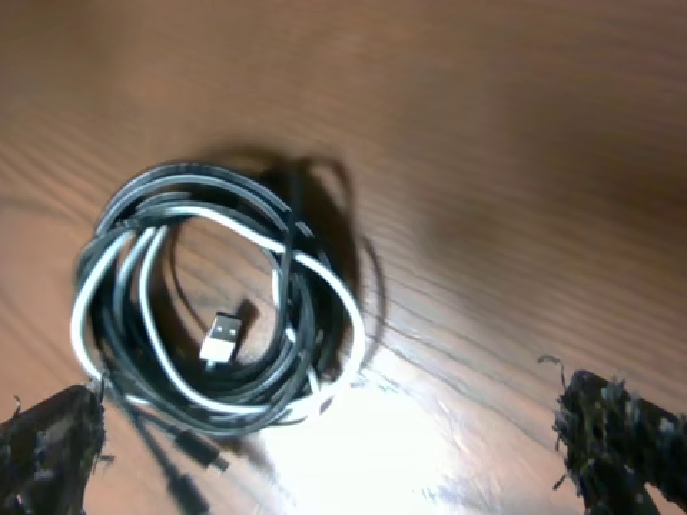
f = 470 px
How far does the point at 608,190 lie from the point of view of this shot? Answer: 164 mm
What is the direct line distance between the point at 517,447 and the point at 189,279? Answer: 158 mm
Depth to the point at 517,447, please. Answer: 176 mm
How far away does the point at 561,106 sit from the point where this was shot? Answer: 168 mm
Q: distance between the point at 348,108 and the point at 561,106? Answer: 80 mm
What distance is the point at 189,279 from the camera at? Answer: 221 mm
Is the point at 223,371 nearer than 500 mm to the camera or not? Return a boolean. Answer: true
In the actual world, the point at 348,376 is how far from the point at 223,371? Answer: 62 mm
